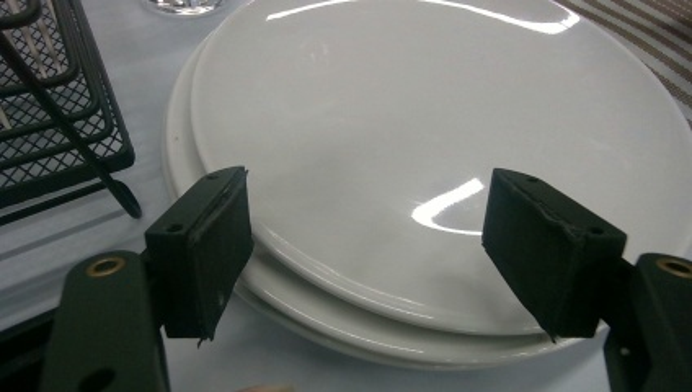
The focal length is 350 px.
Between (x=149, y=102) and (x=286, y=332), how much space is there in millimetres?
127

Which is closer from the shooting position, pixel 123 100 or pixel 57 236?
pixel 57 236

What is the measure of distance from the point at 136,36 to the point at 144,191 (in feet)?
0.355

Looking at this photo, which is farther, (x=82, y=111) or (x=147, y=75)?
(x=147, y=75)

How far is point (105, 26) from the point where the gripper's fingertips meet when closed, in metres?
0.196

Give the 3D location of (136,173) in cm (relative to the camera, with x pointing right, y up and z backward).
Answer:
(-8.5, 0.9, -14.4)

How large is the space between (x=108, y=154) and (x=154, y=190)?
2.8 centimetres

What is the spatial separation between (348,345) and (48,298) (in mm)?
101

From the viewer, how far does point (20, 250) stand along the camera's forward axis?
122 millimetres

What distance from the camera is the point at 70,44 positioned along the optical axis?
91mm

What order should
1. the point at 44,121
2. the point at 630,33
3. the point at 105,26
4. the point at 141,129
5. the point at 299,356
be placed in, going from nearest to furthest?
the point at 44,121, the point at 299,356, the point at 141,129, the point at 105,26, the point at 630,33

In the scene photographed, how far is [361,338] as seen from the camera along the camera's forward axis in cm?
9.0

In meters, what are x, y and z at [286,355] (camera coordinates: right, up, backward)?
(-0.018, -0.050, -0.111)

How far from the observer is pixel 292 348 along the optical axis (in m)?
0.112

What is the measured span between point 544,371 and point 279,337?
8.7 centimetres

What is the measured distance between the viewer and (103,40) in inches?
7.48

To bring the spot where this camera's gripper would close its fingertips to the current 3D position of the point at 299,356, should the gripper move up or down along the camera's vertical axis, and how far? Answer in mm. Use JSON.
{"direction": "down", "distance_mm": 44}

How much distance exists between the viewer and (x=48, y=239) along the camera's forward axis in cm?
12.5

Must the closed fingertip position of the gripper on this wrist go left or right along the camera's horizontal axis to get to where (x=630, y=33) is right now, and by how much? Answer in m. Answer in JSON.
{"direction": "right", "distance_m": 0.188}

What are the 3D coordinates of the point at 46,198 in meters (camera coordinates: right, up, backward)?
(-0.113, -0.001, -0.133)

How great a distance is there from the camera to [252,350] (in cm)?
11.1

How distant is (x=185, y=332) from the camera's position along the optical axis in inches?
2.79

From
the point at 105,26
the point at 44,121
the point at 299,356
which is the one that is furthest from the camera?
the point at 105,26

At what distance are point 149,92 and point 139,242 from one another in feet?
0.271

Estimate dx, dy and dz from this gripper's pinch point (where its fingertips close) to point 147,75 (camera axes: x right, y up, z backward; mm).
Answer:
(-110, 67, -64)

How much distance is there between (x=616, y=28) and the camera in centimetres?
24.4
